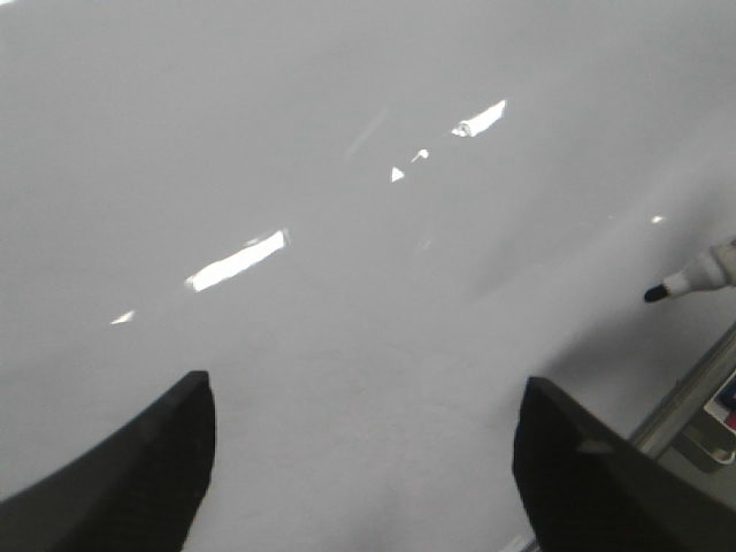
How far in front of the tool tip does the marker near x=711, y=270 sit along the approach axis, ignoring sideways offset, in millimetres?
85 millimetres.
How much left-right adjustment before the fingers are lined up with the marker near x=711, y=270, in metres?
Right 0.120 metres.
